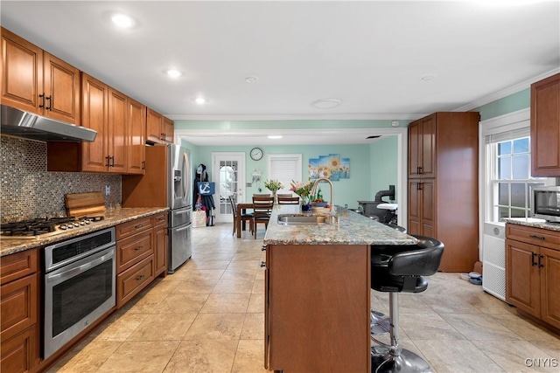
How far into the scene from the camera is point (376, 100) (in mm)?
3645

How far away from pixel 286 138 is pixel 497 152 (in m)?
4.28

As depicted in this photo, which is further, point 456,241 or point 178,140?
point 178,140

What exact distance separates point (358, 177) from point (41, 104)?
6999 mm

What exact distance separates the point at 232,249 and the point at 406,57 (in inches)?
152

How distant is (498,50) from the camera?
2.23 m

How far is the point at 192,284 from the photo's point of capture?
325 cm

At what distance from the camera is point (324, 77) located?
111 inches

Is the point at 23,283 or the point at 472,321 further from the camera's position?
the point at 472,321

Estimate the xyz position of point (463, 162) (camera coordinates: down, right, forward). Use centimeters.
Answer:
(-31, 244, 364)

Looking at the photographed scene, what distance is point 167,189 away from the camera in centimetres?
351

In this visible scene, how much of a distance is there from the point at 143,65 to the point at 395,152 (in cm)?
534

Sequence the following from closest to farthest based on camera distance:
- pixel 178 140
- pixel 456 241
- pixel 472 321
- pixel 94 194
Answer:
pixel 472 321 < pixel 94 194 < pixel 456 241 < pixel 178 140

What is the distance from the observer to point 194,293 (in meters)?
3.01

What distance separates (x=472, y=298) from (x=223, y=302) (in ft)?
8.52

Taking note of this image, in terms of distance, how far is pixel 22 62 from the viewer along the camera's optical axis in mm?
1902

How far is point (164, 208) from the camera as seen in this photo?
3438 mm

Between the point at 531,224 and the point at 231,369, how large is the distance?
2.65 metres

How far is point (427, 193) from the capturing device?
385cm

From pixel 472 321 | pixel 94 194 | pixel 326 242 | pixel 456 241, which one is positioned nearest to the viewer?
pixel 326 242

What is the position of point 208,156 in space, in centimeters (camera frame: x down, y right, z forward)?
(-85, -203, 780)

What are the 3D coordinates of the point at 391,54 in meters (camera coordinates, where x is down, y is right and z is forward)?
(-1.11, 0.94, 2.30)

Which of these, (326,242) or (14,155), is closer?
(326,242)
